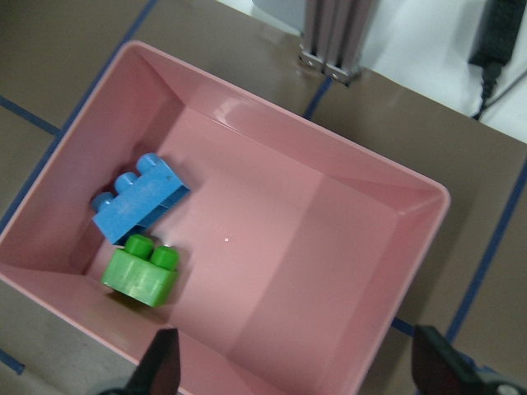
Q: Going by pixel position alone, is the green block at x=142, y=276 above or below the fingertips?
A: above
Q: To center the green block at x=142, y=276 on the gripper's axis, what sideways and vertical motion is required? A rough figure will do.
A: 14 cm to the left, 4 cm down
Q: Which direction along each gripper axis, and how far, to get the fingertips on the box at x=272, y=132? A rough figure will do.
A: 1 cm to the left, 10 cm up, 24 cm forward
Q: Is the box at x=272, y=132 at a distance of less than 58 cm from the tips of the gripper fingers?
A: yes
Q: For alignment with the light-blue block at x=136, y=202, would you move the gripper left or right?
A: left
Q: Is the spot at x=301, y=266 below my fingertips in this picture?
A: no
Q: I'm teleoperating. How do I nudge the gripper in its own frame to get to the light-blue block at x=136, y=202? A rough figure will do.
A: 15 cm to the left, 3 cm up, 24 cm forward
